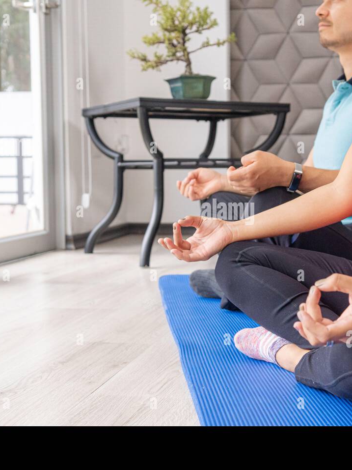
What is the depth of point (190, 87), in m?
3.016
